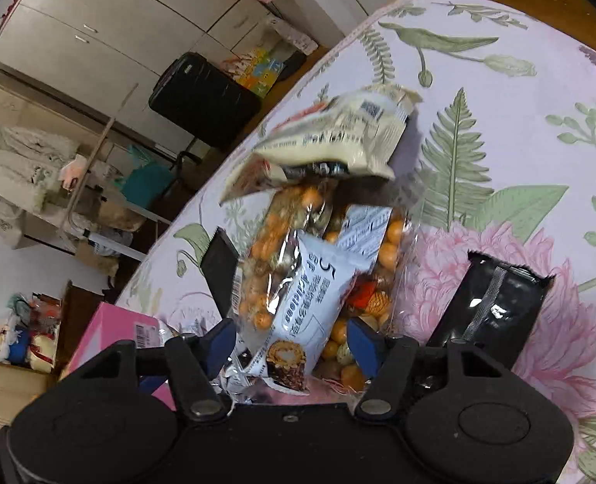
1. farther from camera: the point at 492,436 than the point at 122,215?
[1] No
[2] Yes
[1]
2. Measure the straight-line distance from the point at 492,436 to the point at 438,204.
[1] 28.9 centimeters
[2] 17.9 centimeters
[2]
3. How far away from the viewer does the point at 273,353 sit?
[1] 16.1 centimeters
[2] 10.9 centimeters
[3] 7.4 centimeters
[1]
4. How far is the point at 438,204 from where the picture was taken?
[1] 49.0 centimeters
[2] 19.2 centimeters
[3] 30.7 centimeters
[2]
